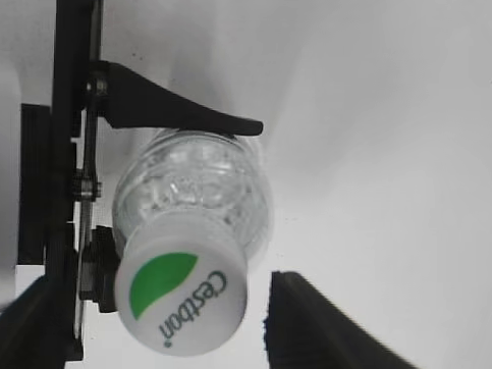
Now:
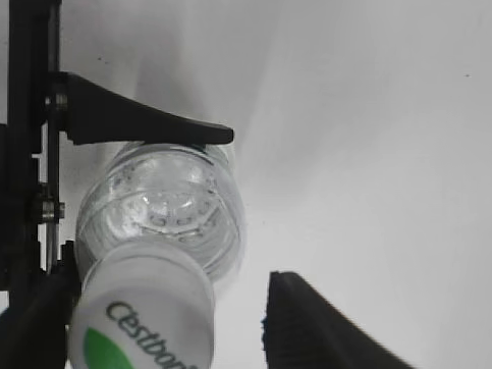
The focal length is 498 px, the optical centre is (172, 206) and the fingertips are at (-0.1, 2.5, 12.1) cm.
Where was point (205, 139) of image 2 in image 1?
[234, 130]
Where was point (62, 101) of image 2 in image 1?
[102, 87]
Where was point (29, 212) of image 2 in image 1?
[68, 189]
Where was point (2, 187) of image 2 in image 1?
[45, 164]
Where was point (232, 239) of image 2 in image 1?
[260, 223]
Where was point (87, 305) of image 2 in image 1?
[132, 260]
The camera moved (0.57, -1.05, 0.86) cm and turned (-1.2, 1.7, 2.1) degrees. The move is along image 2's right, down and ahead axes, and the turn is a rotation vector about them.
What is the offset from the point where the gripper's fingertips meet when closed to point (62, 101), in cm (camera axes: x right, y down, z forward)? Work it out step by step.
Same point in image 1: (102, 87)
Lens distortion: small
Without the rotation = (102, 87) rotated by (1.2, -1.7, -2.1) degrees = (82, 78)
Disparity in y = 78 - 101 = -23 px
Pixels from centre = 78 - 206 = -128 px
Depth = (focal length * move down - pixels from centre * move ahead) / disparity = (498 * (-1.05) - (-128) * 0.86) / (-23) = (-522.9 - (-110.08)) / (-23) = -412.82 / (-23) = 17.9 cm
Right of the camera = (x - centre x) * depth / focal length = (62 - 172) * 17.9 / 498 = -4.0 cm
Down from the camera = (y - centre y) * depth / focal length = (101 - 206) * 17.9 / 498 = -3.8 cm
Offset = (right, down, depth) - fingertips = (-4.0, -3.8, 17.9) - (-0.1, 2.5, 12.1) = (-3.9, -6.3, 5.8) cm
Is that point where the fingertips would close? no
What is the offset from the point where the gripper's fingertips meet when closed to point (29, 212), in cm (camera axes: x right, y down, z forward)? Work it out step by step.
Same point in image 1: (68, 189)
Lens distortion: small
Without the rotation = (68, 189) rotated by (1.2, -1.7, -2.1) degrees = (52, 183)
Disparity in y = 183 - 212 = -29 px
Pixels from centre = 183 - 206 = -23 px
Depth = (focal length * move down - pixels from centre * move ahead) / disparity = (498 * (-1.05) - (-23) * 0.86) / (-29) = (-522.9 - (-19.78)) / (-29) = -503.12 / (-29) = 17.3 cm
Right of the camera = (x - centre x) * depth / focal length = (29 - 172) * 17.3 / 498 = -5.0 cm
Down from the camera = (y - centre y) * depth / focal length = (212 - 206) * 17.3 / 498 = 0.2 cm
Offset = (right, down, depth) - fingertips = (-5.0, 0.2, 17.3) - (-0.1, 2.5, 12.1) = (-4.9, -2.3, 5.2) cm
Is that point where the fingertips would close? no
